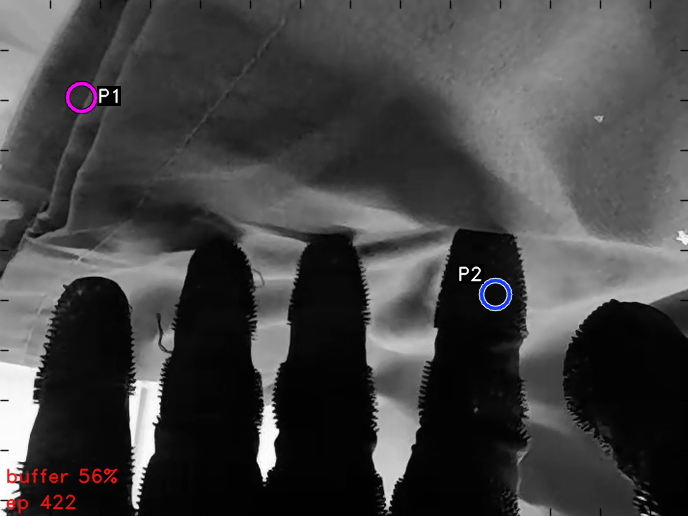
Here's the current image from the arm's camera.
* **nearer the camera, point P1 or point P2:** point P1
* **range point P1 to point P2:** 83 mm
